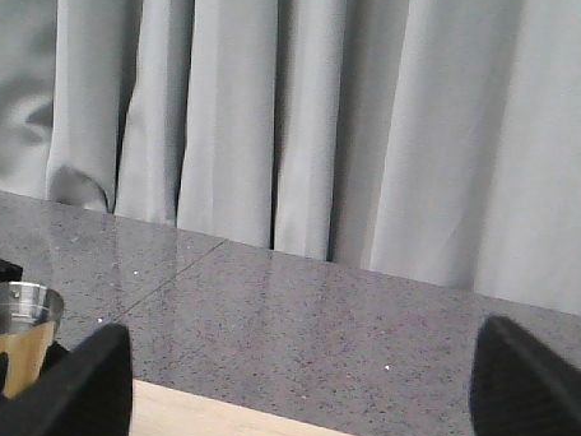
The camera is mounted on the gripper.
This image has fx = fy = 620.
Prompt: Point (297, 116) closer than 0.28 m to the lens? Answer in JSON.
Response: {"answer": false}

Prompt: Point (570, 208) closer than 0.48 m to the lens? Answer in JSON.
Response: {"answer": false}

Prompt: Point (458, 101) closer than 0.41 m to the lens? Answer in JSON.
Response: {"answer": false}

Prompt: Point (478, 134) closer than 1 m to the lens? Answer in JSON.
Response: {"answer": true}

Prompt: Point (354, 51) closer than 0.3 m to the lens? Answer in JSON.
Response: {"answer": false}

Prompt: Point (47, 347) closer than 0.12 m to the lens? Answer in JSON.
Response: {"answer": false}

